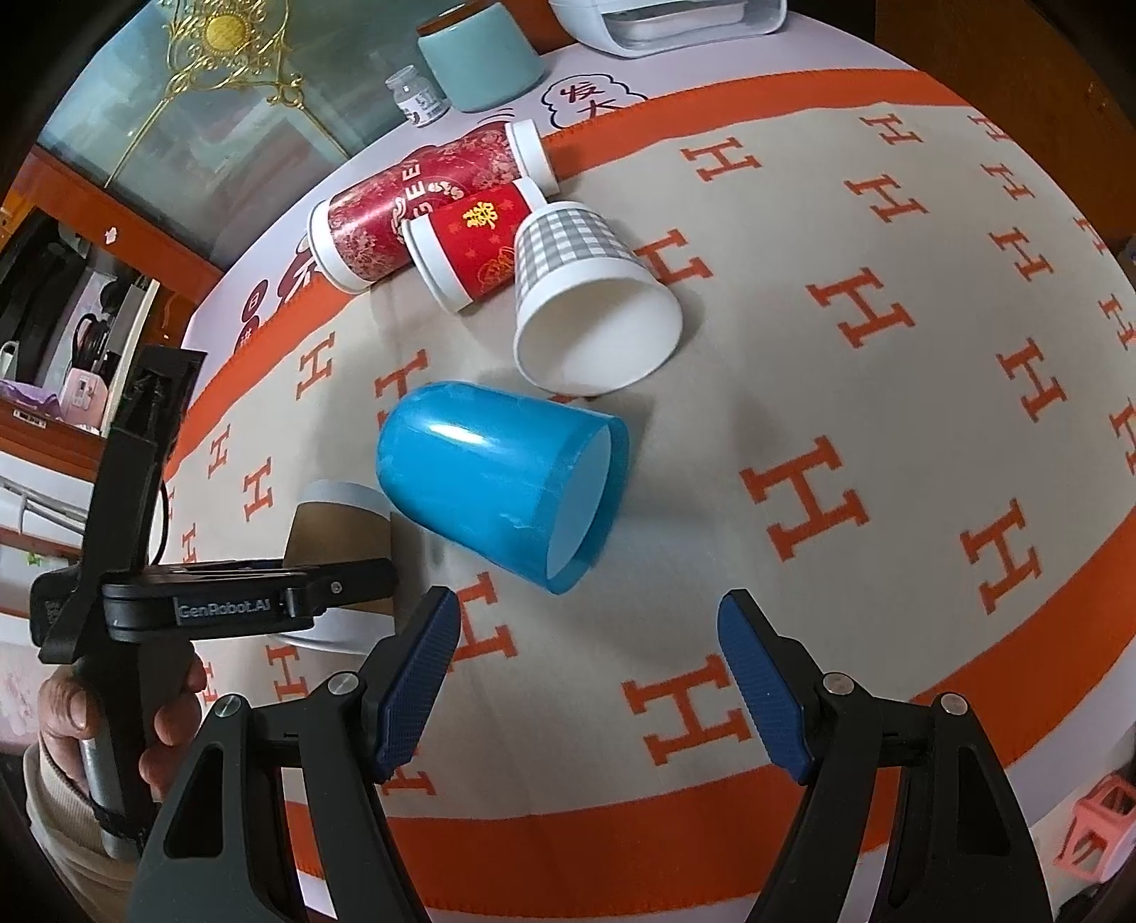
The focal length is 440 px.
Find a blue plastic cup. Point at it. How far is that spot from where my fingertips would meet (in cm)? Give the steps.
Where the fingertips would meet: at (590, 608), depth ≈ 12.9 cm
Blue plastic cup: at (518, 478), depth ≈ 15.3 cm
Ahead = object depth - fingertip depth = 15.3 - 12.9 = 2.4 cm
Right of the fingertips ≈ -2.5 cm
Down from the fingertips ≈ -4.0 cm
Distance = √(ahead² + right² + down²) = √(2.4² + (-2.5)² + (-4.0)²) = 5.3 cm
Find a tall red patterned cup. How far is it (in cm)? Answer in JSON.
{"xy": [353, 228], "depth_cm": 22.8}
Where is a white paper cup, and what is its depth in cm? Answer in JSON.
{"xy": [597, 321], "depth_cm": 19.3}
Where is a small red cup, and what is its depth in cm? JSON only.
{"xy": [459, 245], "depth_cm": 20.4}
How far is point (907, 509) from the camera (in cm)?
16.3
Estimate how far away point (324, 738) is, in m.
0.06
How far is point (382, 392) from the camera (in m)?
0.27
